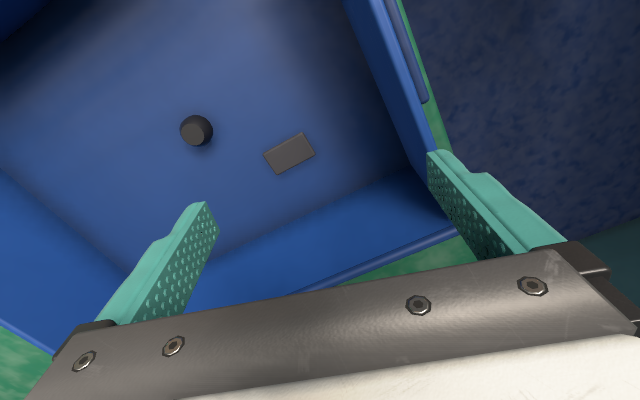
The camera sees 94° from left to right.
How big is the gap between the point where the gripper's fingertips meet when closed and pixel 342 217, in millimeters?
227

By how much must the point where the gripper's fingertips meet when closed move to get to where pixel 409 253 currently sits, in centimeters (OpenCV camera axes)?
(8.6, 5.3, 12.7)

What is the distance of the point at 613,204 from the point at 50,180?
190.6cm

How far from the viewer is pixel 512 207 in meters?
0.093

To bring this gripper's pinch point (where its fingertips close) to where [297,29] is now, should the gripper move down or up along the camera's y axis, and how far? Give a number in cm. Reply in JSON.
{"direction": "up", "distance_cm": 17.6}

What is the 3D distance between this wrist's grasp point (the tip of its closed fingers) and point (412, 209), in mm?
196

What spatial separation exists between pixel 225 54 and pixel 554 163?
4.563 feet

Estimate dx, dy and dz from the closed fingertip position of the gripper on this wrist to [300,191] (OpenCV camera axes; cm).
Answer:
(-2.5, -0.9, 25.7)

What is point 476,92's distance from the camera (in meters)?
1.076

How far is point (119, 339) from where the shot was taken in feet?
0.221

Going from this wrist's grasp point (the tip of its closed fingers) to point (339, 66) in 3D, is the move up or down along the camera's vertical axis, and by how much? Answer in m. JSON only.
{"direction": "up", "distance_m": 0.145}

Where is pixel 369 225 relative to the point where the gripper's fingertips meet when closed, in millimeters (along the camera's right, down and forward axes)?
(57, 32, 183)

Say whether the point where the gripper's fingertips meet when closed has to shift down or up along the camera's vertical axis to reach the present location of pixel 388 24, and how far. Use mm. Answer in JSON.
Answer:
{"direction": "up", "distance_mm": 109}

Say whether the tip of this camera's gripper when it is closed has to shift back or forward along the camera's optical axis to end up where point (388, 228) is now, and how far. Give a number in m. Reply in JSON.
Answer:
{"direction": "forward", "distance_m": 0.163}

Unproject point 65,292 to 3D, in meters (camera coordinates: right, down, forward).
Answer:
(-0.328, 0.119, 0.387)

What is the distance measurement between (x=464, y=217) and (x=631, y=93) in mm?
1513

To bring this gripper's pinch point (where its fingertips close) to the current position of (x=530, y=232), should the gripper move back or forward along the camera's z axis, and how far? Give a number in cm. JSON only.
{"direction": "back", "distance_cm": 7.0}

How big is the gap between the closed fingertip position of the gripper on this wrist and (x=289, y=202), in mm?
269

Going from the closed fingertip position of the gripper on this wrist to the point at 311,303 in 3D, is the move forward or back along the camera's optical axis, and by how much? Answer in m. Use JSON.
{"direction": "back", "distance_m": 0.089}

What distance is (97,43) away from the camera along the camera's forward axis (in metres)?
0.316
